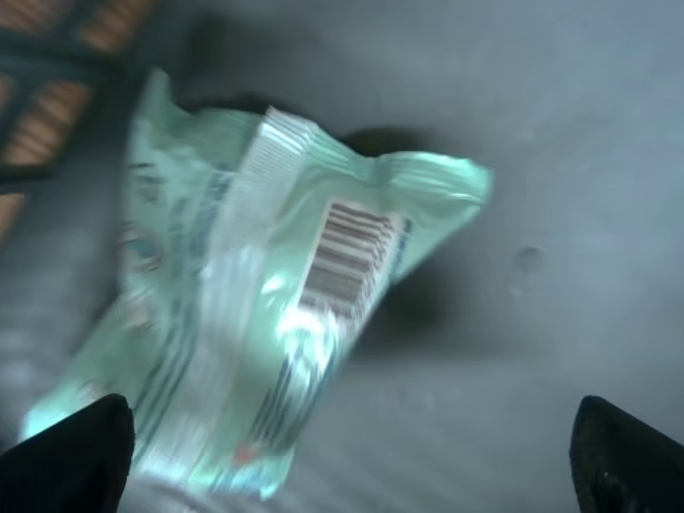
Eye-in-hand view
Query: Tell me how far into the scene pixel (x=371, y=365) sits, measured from the camera.
(1) 15.8 cm
(2) 25.1 cm
(3) 6.3 cm
(4) 10.0 cm
Result: 1
Query: Distance, pixel (x=371, y=365) to pixel (x=411, y=378)?
Result: 1.4 cm
Query: What's the camera depth reading for pixel (x=411, y=378)?
(1) 15.8 cm
(2) 53.3 cm
(3) 29.1 cm
Result: 1
